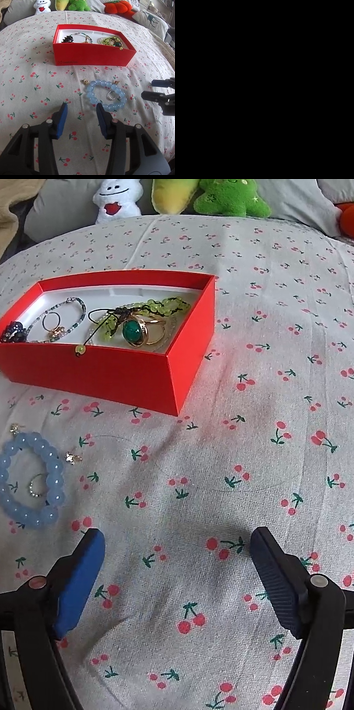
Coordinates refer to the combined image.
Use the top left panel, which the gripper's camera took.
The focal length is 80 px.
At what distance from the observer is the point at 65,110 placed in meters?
0.104

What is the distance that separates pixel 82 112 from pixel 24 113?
0.314ft

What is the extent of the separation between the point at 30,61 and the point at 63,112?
14.3cm

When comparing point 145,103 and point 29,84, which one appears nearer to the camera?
point 29,84

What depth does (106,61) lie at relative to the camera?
0.172 metres

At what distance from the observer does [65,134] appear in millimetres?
101

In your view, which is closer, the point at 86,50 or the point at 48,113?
the point at 48,113

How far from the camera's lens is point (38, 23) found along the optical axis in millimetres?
226

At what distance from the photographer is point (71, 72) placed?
15.4cm

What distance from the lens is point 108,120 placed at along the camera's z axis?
0.082 meters

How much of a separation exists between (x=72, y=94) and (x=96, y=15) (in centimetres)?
42.3

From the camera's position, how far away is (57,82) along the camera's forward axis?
136 millimetres

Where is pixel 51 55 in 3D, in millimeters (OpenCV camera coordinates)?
(-83, -74, 167)

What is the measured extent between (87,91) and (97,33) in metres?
0.155

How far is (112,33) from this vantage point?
0.627ft

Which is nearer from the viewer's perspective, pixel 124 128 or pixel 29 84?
pixel 124 128

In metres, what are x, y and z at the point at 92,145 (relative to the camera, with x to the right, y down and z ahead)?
(0.009, 0.083, 0.097)
